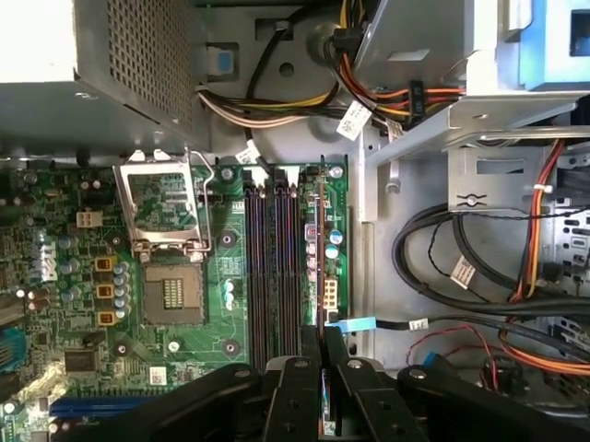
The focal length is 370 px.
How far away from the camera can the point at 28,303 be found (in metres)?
0.248

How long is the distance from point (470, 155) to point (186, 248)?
0.596 ft

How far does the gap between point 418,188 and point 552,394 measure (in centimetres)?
17.6

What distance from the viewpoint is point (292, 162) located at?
25.2 centimetres

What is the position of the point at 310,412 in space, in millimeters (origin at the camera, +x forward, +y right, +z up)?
(85, 3, -44)

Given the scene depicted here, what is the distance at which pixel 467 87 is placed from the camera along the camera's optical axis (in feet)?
0.318

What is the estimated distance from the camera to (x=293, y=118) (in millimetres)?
245

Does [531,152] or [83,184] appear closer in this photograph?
[531,152]

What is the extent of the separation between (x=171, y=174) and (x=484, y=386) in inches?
9.65

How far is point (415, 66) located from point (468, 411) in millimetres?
172

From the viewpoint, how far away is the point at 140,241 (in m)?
0.241

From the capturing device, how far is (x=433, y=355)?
22.6cm

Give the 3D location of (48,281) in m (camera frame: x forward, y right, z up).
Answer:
(0.248, -0.170, -0.039)

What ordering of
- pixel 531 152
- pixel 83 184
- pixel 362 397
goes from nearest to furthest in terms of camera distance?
pixel 362 397 < pixel 531 152 < pixel 83 184

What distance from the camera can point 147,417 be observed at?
8.3 centimetres

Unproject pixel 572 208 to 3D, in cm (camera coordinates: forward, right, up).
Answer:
(23.7, 18.2, 1.1)

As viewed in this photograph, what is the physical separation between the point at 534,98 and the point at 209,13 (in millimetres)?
222

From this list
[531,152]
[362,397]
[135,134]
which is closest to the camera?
[362,397]

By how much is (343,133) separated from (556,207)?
159 mm

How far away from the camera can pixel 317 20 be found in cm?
24.5

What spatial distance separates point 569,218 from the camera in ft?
0.806

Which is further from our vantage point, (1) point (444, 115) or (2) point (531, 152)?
(2) point (531, 152)
